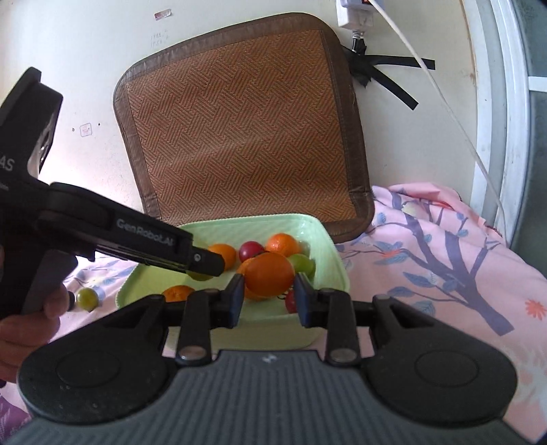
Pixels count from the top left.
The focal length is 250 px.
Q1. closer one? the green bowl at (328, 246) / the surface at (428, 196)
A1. The green bowl at (328, 246) sits closer.

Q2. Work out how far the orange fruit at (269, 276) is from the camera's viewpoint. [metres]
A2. 0.139 m from the camera.

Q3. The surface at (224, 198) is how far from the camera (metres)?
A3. Maybe 0.407 m.

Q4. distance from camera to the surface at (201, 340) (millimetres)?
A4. Around 63 mm.

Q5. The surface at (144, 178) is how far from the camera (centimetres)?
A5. I'd say 41.1 cm.

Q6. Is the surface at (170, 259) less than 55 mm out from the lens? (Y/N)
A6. N

